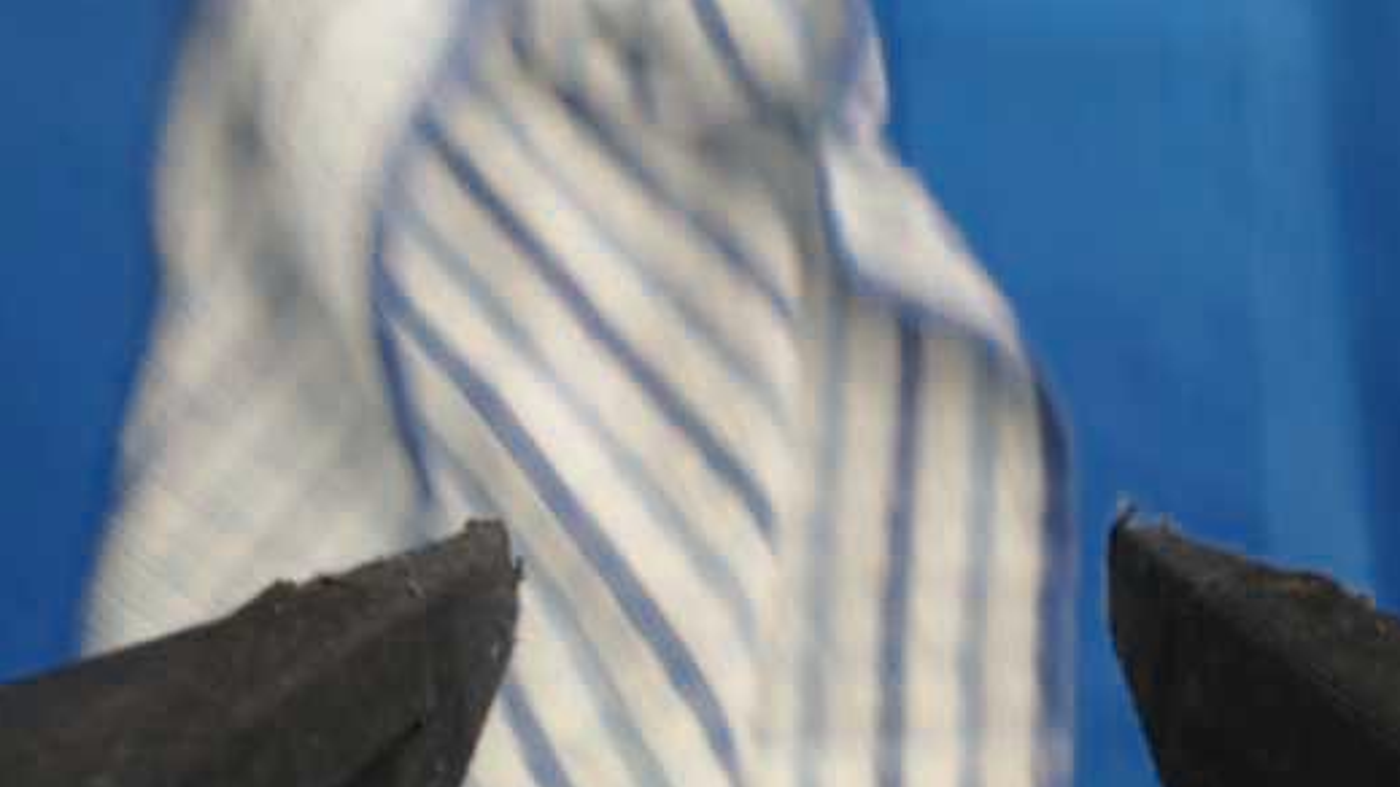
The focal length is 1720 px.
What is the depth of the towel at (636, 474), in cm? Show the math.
Actual size ≈ 17.4 cm
Endpoints: (120, 474), (1066, 474)
Apparent size = 1066 - 120 = 946 px
Distance from the camera = focal length * actual size / apparent size = 1720 * 17.4 / 946 = 31.6 cm
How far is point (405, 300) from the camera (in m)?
0.311
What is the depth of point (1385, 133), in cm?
33.6
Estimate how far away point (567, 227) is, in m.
0.315
